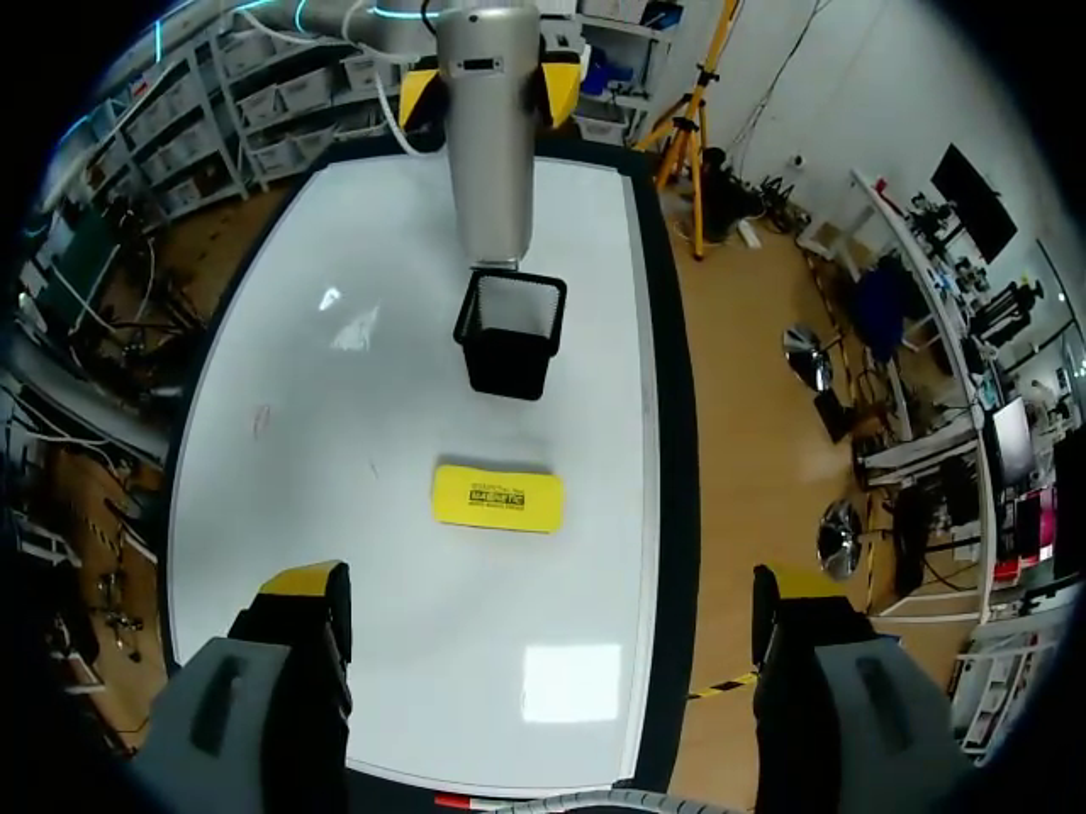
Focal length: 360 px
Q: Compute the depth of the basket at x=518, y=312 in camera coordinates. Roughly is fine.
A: 32cm.
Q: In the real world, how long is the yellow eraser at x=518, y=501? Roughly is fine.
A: 11cm.
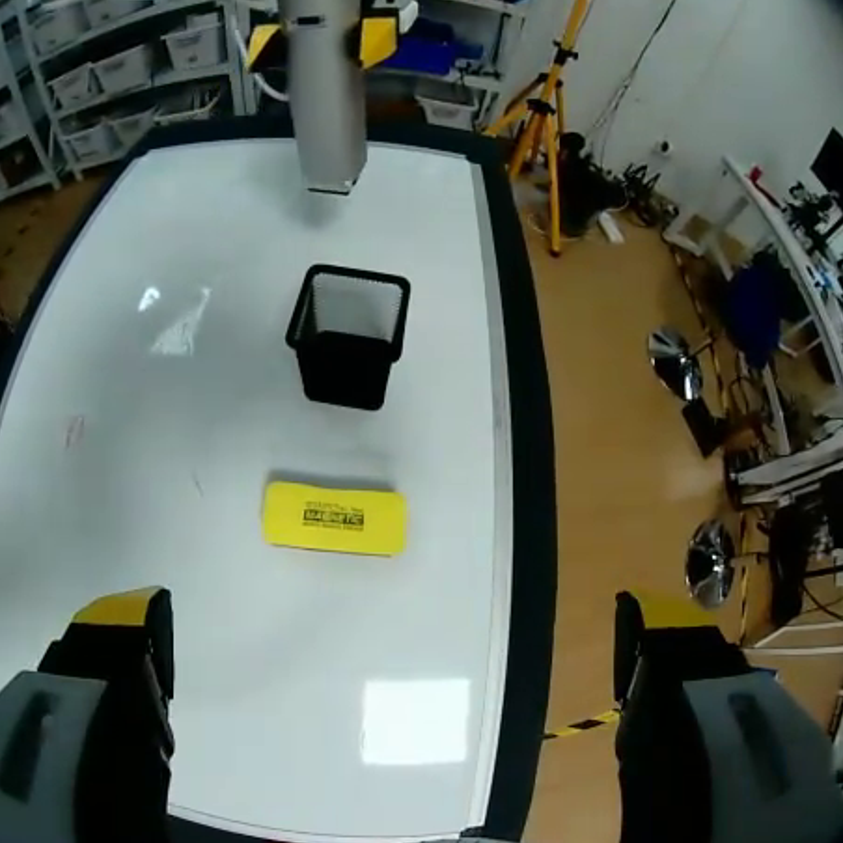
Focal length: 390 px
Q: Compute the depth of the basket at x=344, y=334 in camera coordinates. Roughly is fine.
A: 35cm.
